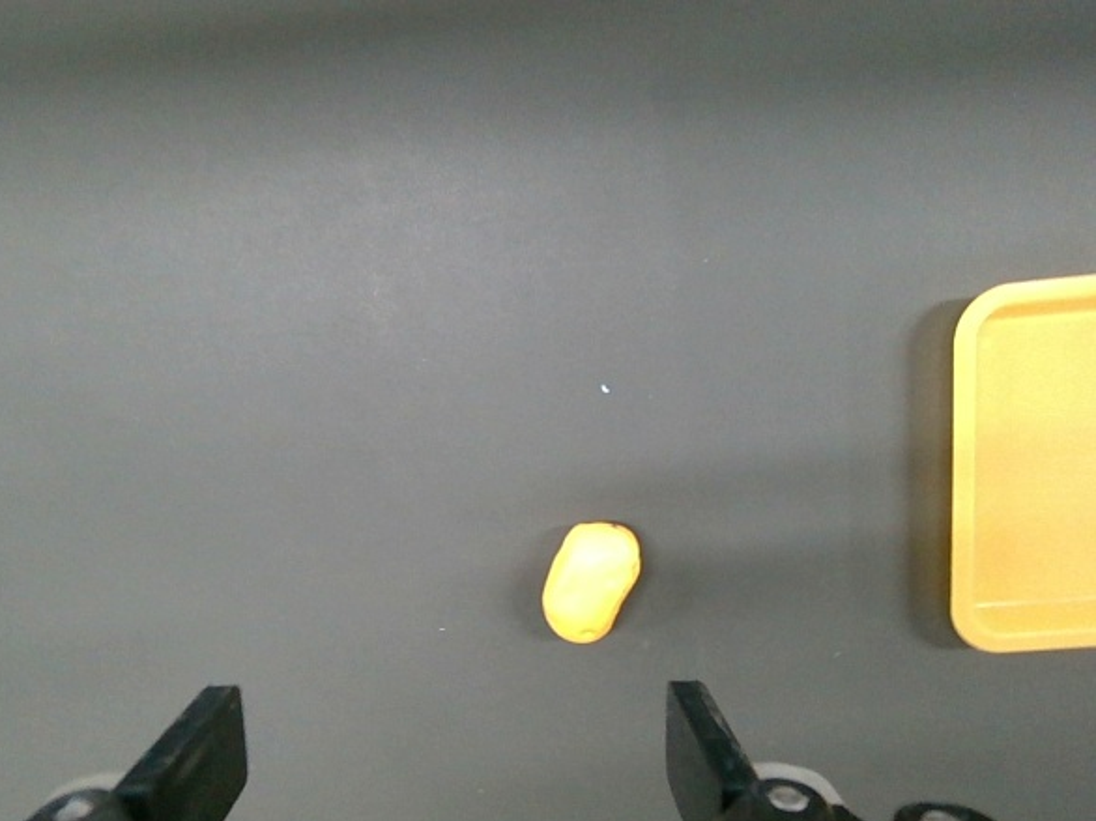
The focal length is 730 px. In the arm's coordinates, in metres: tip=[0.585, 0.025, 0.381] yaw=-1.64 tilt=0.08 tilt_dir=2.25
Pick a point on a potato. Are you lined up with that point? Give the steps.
Potato: at (591, 582)
Going straight down, the gripper lands at: (521, 463)
Gap right in the picture ≈ 0.051 m
Gap up in the picture ≈ -0.084 m
Picture right, in the arm's axes = (cos(yaw), sin(yaw)) = (cos(-1.64), sin(-1.64)) = (-0.069, -0.998)
Picture up, in the arm's axes = (-sin(yaw), cos(yaw)) = (0.998, -0.069)
Move = gap right * picture right + gap up * picture up = 0.051 * (-0.069, -0.998) + (-0.084) * (0.998, -0.069) = (-0.087, -0.045) m
Goal = tip + move = (0.585, 0.025) + (-0.087, -0.045) = (0.498, -0.020) m
Length of the move = sqrt((-0.087)^2 + (-0.045)^2) = 0.098 m
Lined up (within 0.02 m)? 0.098 >= 0.02, so no
